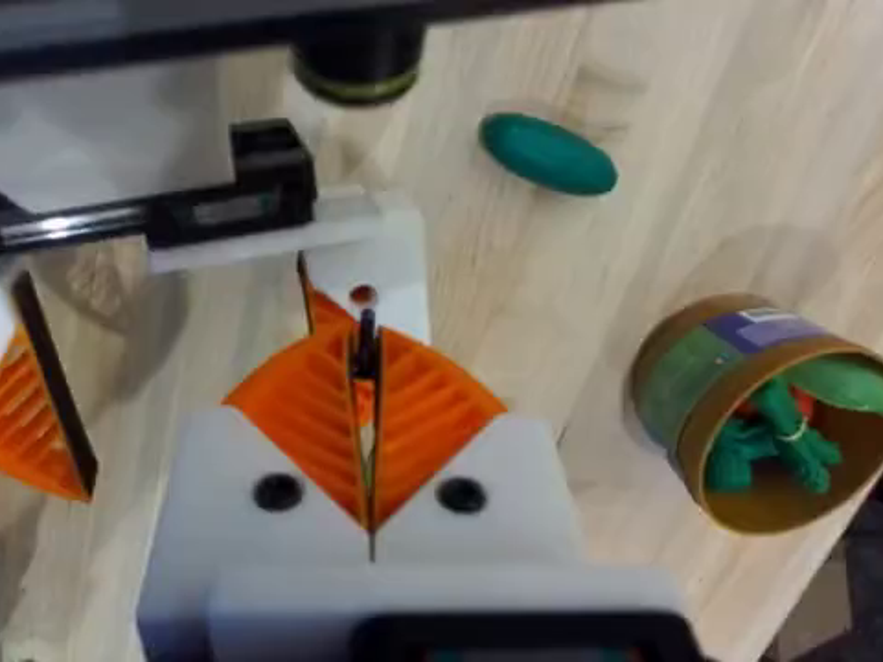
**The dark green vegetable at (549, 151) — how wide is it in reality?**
0.034 m

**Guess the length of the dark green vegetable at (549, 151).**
0.089 m

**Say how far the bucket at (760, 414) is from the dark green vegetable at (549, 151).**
0.232 m

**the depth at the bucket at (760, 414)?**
0.444 m

